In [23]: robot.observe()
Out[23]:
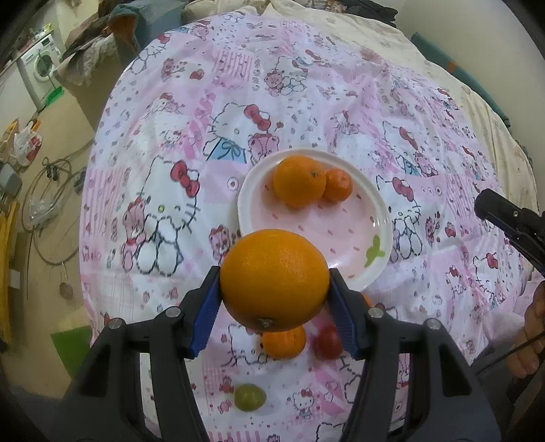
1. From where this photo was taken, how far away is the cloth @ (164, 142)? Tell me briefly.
Maybe 22.8cm.
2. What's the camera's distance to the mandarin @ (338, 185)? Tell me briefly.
Estimated at 25.2cm.
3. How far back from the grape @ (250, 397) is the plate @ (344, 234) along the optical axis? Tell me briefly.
Just about 11.9cm.
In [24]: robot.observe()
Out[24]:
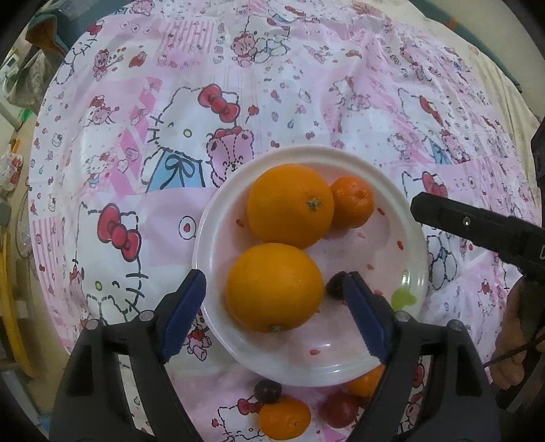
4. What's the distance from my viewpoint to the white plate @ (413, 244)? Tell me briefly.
Around 16.4cm.
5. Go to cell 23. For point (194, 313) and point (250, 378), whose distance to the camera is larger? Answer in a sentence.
Point (250, 378) is further.
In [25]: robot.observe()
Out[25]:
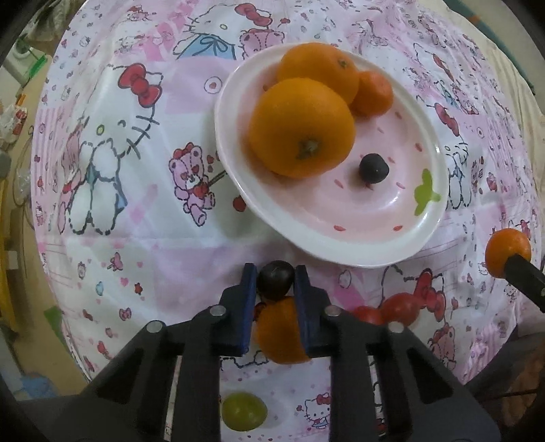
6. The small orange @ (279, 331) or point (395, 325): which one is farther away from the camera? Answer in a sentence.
The small orange @ (279, 331) is more distant.
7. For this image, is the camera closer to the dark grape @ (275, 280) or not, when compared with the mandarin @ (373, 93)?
Yes.
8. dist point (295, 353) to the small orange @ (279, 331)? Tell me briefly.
Straight line: 1.6cm.
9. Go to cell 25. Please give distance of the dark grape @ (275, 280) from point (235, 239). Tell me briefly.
Best guess: 3.5cm.
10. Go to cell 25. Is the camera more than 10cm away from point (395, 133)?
Yes.
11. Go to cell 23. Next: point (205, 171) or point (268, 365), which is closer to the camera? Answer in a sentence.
Point (268, 365) is the nearer one.
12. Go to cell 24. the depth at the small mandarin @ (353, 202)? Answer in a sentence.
I'd estimate 15.4cm.
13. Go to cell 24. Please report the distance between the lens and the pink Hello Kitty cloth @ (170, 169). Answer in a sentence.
That's 15.9cm.
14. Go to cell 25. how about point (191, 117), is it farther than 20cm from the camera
No.
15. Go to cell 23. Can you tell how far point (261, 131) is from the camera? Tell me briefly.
Estimated at 29.1cm.
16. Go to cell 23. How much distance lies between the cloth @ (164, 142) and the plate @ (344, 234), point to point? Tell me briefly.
Close to 26.1cm.
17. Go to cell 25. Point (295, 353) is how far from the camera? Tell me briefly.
Depth: 9.7cm.
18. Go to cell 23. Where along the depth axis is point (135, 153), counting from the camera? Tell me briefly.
23.2cm or so.
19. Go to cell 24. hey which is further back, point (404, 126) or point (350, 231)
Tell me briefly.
Point (404, 126), I'd say.
